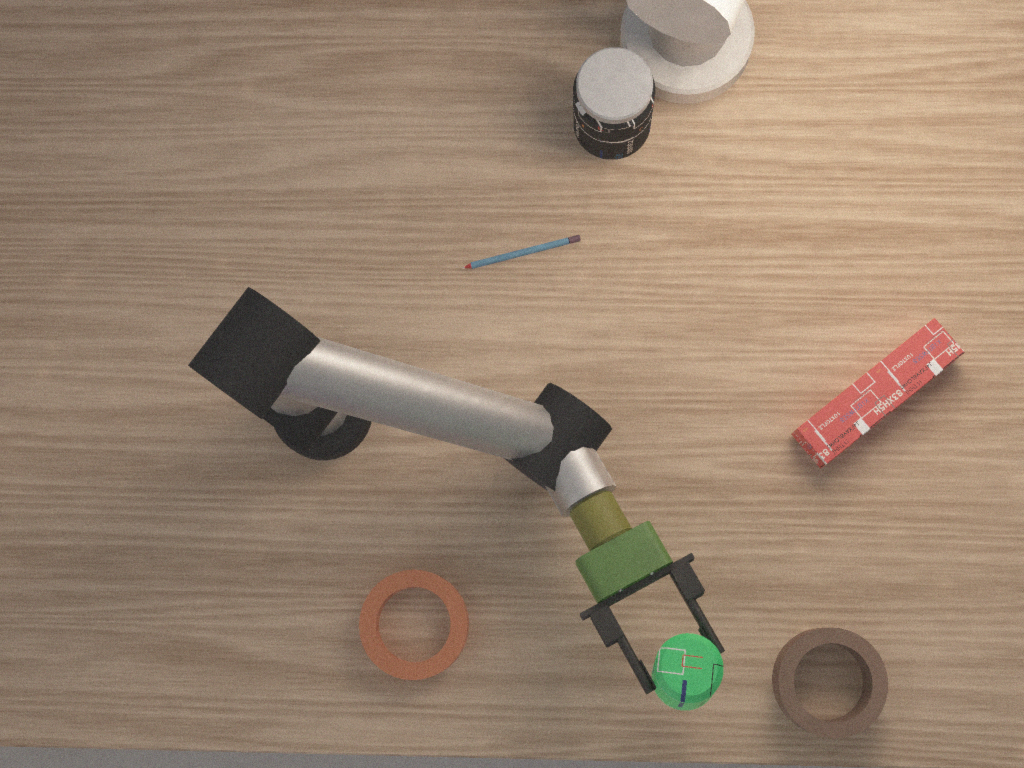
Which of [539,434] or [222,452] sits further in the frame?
[222,452]

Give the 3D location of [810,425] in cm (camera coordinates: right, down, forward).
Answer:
(30.2, 4.2, 144.3)

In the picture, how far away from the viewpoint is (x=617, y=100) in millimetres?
1428

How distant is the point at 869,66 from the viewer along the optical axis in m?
1.547

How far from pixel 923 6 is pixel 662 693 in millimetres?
801

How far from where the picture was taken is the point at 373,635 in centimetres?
144.2

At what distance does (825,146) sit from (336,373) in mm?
619

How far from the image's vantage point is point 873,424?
56.71 inches

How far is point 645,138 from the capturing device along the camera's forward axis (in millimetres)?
1526

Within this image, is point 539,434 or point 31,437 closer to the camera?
point 539,434

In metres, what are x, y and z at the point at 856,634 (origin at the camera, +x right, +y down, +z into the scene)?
(0.337, 0.245, 1.397)

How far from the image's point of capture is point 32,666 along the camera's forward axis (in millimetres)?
1477

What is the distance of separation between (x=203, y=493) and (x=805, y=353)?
2.130ft

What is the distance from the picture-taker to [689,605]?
4.418 ft

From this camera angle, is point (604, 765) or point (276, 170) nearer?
point (276, 170)

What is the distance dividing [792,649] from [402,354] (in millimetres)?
502

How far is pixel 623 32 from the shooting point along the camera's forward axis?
1.531 metres
